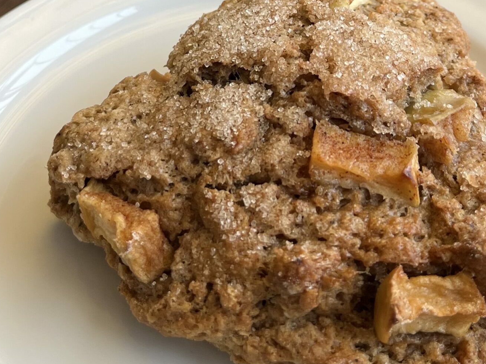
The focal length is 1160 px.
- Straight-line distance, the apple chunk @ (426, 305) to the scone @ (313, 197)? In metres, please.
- 0.034 meters.
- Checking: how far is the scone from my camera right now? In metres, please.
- 0.256 meters.
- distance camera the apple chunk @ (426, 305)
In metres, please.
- 0.244 meters.
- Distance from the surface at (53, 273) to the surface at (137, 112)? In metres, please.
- 0.041 meters.
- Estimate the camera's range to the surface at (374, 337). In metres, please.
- 0.249 meters.
